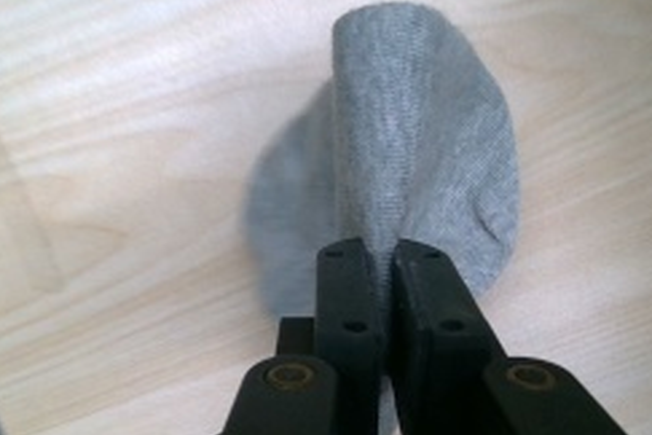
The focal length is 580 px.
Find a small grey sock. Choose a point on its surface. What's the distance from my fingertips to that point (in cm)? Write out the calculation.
Where the fingertips would meet: at (390, 300), depth ≈ 11.2 cm
Small grey sock: at (414, 157), depth ≈ 12.4 cm
Forward = object depth - fingertip depth = 12.4 - 11.2 = 1.2 cm
Right of the fingertips ≈ 0.6 cm
Down from the fingertips ≈ -3.0 cm
Distance = sqrt(forward^2 + right^2 + down^2) = sqrt(1.2^2 + 0.6^2 + (-3.0)^2) = 3.3 cm
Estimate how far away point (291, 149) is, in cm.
17.6
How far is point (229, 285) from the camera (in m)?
0.181
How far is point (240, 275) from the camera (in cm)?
18.0
